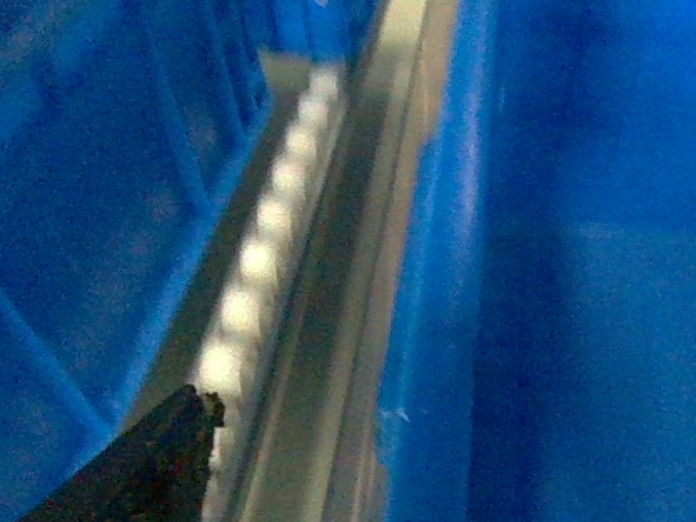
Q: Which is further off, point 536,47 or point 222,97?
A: Point 222,97.
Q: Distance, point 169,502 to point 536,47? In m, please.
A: 0.263 m.
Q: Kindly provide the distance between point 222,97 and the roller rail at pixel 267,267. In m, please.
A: 0.103 m.
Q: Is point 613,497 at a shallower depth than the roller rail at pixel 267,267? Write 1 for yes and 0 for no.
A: 1
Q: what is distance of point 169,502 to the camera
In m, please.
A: 0.084 m.
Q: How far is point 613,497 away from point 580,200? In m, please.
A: 0.155 m.
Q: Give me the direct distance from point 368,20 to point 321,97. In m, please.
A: 0.092 m.
